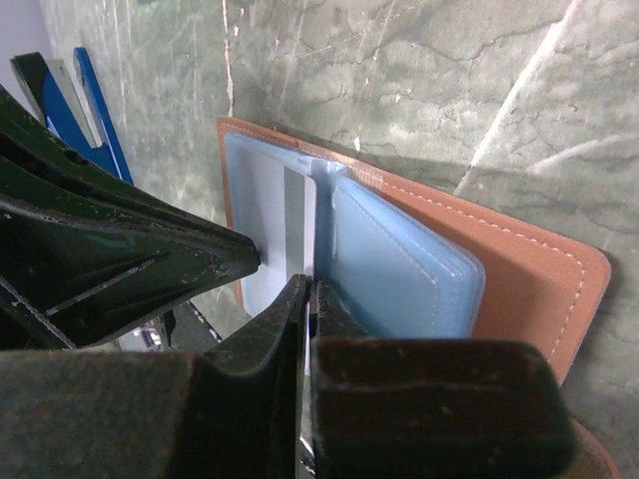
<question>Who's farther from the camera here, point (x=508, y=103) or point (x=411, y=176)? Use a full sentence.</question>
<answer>Between point (x=508, y=103) and point (x=411, y=176), the more distant from the lens is point (x=411, y=176).</answer>
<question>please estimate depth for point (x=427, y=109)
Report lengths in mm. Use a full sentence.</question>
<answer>As far as I can tell, point (x=427, y=109) is 100 mm from the camera.</answer>
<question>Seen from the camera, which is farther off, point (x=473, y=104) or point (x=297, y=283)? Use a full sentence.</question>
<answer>Looking at point (x=473, y=104) and point (x=297, y=283), the one further back is point (x=297, y=283).</answer>
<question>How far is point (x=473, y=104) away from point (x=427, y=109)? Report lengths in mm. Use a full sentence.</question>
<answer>The estimated distance from point (x=427, y=109) to point (x=473, y=104) is 13 mm.</answer>
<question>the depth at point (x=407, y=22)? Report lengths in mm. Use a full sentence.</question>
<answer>The camera sees point (x=407, y=22) at a depth of 98 mm.</answer>
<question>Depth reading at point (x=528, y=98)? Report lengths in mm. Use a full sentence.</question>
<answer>Point (x=528, y=98) is at a depth of 81 mm.</answer>
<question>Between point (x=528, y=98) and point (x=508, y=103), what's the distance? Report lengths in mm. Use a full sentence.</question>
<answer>Taking depth into account, point (x=528, y=98) and point (x=508, y=103) are 4 mm apart.</answer>
